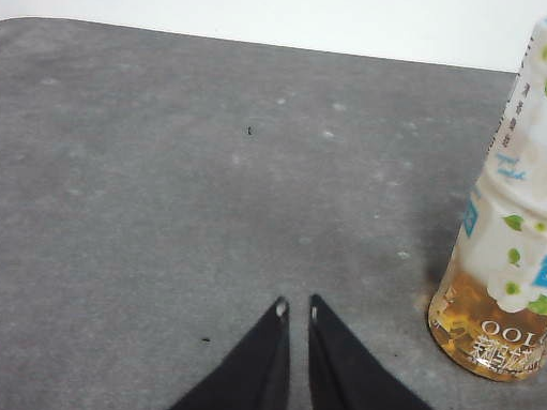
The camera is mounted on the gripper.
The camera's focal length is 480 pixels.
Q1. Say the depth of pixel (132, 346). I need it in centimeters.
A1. 25.4 centimeters

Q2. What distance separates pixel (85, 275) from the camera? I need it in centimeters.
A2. 29.3 centimeters

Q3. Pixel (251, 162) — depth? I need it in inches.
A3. 16.4 inches

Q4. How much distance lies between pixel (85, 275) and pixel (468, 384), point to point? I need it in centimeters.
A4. 22.1 centimeters

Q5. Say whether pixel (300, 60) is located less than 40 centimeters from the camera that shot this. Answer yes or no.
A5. No

